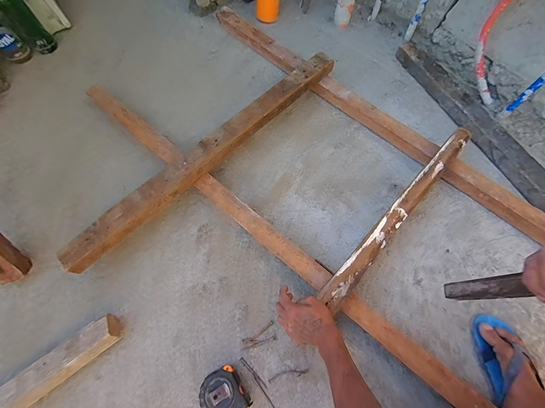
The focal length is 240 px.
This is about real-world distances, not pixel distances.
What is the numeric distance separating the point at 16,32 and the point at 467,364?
1677 millimetres

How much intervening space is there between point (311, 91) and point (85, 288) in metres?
0.855

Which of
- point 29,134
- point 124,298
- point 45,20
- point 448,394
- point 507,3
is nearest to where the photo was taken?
point 448,394

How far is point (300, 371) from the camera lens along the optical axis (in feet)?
1.674

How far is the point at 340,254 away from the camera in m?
0.604

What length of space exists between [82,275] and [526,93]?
4.079 ft

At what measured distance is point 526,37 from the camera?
2.155ft

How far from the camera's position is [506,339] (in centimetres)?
49.7

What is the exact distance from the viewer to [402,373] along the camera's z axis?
0.505m

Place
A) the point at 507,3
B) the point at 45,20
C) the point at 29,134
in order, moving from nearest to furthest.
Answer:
the point at 507,3, the point at 29,134, the point at 45,20

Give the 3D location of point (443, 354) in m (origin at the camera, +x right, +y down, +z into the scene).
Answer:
(0.361, 0.318, 0.515)

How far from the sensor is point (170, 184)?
59.0 cm

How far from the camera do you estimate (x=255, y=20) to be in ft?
3.219

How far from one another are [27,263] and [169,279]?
34.6cm

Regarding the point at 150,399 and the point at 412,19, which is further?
the point at 412,19

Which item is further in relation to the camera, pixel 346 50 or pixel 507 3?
pixel 346 50

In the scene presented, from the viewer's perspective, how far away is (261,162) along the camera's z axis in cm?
72.0

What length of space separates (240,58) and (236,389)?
996 millimetres

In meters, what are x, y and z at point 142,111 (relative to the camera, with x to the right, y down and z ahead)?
(-0.411, -0.294, 0.772)

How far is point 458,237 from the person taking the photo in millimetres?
613

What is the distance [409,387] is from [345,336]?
0.490ft

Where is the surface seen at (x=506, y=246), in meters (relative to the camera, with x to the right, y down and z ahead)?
(0.575, 0.105, 0.601)

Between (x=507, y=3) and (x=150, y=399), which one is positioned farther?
(x=507, y=3)
